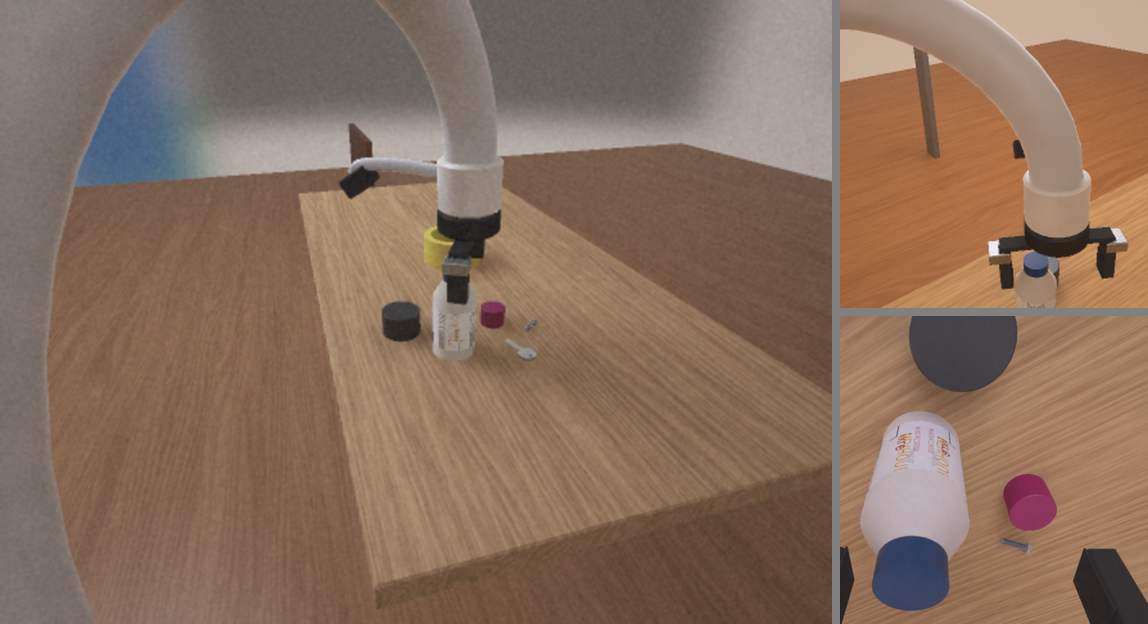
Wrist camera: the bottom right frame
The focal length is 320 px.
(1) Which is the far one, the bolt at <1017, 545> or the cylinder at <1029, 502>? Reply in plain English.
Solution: The bolt is the farther one.
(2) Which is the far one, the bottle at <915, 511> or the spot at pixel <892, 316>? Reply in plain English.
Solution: The spot at pixel <892, 316> is the farther one.
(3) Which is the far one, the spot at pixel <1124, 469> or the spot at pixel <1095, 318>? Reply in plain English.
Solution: The spot at pixel <1124, 469> is the farther one.
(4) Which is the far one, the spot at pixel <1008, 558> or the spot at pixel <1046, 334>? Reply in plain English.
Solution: The spot at pixel <1008, 558> is the farther one.
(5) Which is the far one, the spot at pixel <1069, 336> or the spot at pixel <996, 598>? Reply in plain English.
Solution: The spot at pixel <996, 598> is the farther one.
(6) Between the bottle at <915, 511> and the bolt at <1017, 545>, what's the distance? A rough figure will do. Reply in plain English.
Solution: About 0.16 m, straight-line.
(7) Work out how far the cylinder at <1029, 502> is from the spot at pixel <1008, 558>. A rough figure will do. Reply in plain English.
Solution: Roughly 0.09 m in a straight line.
